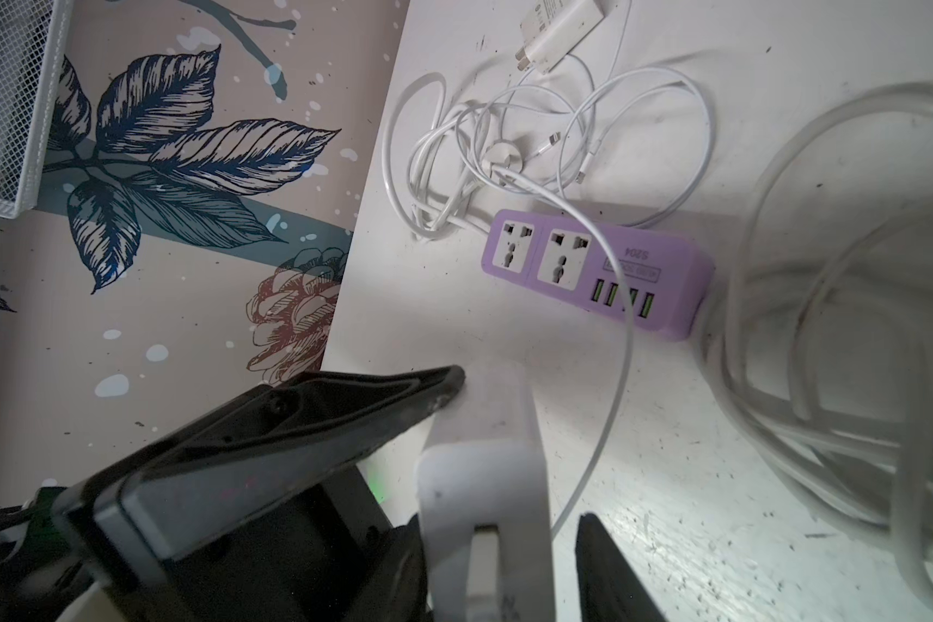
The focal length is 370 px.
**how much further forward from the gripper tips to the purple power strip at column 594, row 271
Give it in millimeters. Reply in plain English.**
Projected onto the approach axis, the distance from the fingertips to the purple power strip at column 594, row 271 comes to 147 mm.

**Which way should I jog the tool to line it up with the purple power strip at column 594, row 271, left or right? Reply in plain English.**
To line up with the purple power strip at column 594, row 271, the gripper must shift right.

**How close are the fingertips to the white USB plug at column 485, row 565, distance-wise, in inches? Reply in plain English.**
Measured from the fingertips, the white USB plug at column 485, row 565 is 0.8 in away.

